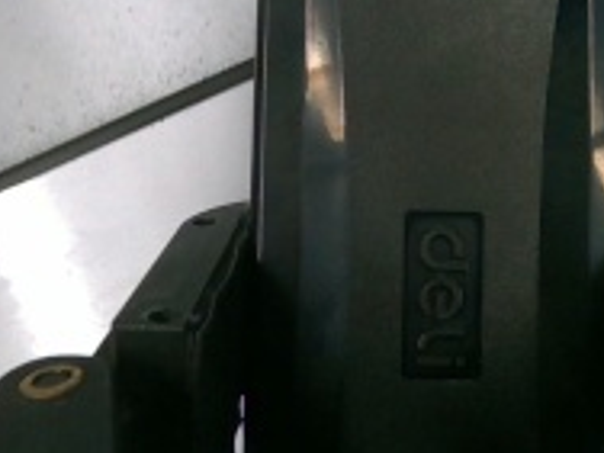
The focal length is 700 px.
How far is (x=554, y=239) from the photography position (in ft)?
0.249

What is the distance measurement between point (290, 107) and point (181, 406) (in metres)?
0.035

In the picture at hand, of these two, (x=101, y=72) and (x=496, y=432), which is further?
(x=101, y=72)

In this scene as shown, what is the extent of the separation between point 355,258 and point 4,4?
3.36 inches

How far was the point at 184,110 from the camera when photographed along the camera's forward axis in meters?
0.119

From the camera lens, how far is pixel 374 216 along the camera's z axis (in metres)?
0.077

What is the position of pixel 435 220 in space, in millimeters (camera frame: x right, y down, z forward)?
(15, -1, 77)

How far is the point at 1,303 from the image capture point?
0.119 m

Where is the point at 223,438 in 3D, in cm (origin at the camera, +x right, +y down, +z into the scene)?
(-0.8, 2.2, 7.4)

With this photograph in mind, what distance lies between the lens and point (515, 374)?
75 millimetres

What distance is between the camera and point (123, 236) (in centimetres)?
11.8

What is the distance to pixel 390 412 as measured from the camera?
7.6 cm

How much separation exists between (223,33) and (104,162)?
0.030m

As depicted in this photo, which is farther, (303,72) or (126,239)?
(126,239)

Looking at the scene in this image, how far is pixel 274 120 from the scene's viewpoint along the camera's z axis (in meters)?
0.079

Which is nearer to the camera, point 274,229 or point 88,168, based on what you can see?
point 274,229

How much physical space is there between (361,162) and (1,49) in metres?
0.078

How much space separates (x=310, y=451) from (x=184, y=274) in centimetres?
2.4

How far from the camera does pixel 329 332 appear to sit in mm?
77

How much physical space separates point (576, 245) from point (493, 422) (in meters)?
0.022

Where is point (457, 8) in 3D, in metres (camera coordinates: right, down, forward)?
(0.018, -0.025, 0.077)
